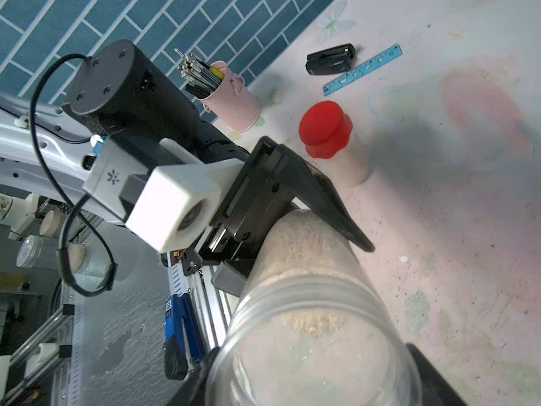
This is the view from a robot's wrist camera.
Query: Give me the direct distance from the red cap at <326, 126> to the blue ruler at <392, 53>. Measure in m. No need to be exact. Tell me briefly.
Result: Just about 0.27 meters.
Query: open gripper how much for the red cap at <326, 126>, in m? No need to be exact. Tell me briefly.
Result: Approximately 0.06 meters.
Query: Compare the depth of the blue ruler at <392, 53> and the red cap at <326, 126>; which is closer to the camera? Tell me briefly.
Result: The red cap, I think.
